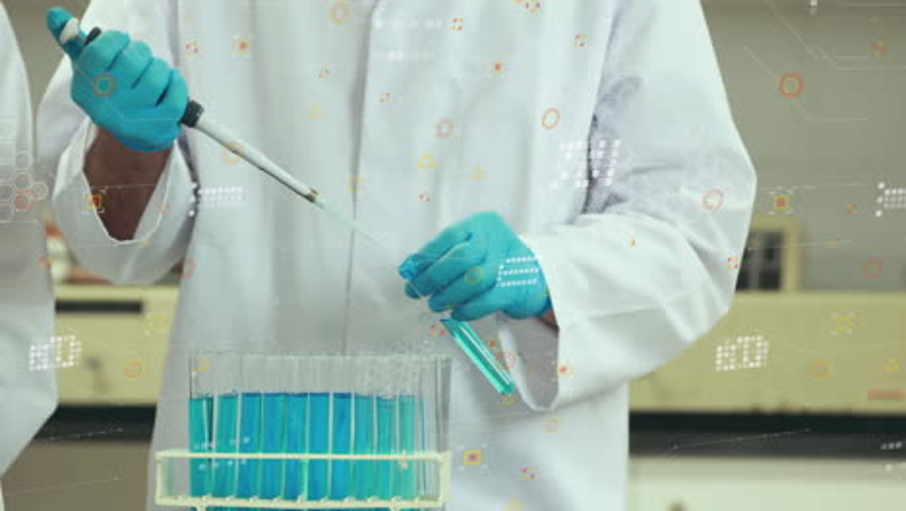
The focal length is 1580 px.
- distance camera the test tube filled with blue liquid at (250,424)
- About 4.0 feet.
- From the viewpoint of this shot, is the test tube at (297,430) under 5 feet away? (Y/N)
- Y.
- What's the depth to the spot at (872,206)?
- About 4.6 feet.
